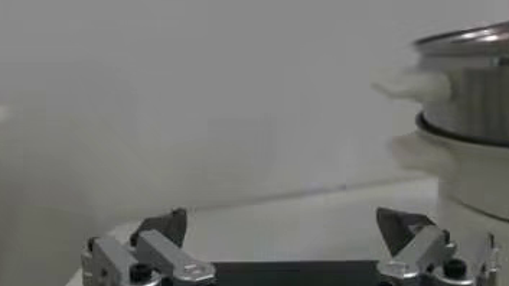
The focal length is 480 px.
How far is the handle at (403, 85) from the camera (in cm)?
39.4
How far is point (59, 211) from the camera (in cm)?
74.1
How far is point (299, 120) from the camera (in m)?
0.713
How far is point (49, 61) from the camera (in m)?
0.703
